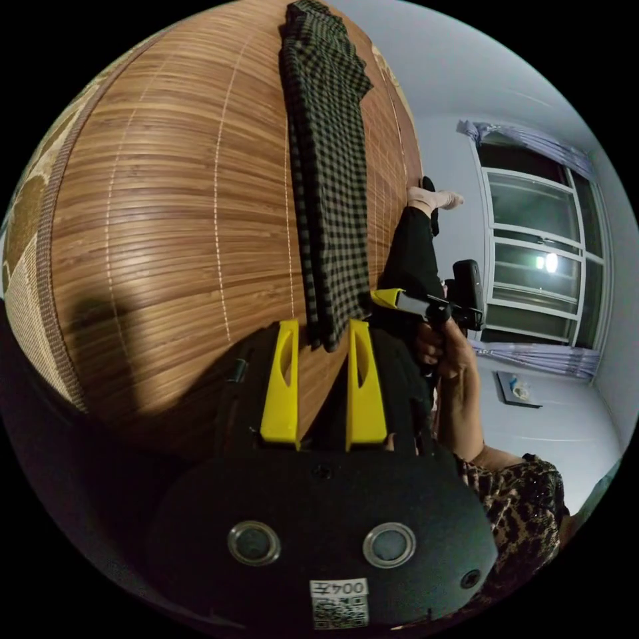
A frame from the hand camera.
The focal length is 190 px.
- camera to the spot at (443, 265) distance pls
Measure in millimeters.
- 1725 millimeters
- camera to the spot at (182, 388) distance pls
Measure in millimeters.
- 100 millimeters
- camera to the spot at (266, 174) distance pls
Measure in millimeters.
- 124 millimeters
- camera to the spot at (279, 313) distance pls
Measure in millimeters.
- 169 millimeters
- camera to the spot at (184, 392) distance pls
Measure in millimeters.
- 101 millimeters
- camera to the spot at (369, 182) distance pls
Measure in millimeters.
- 293 millimeters
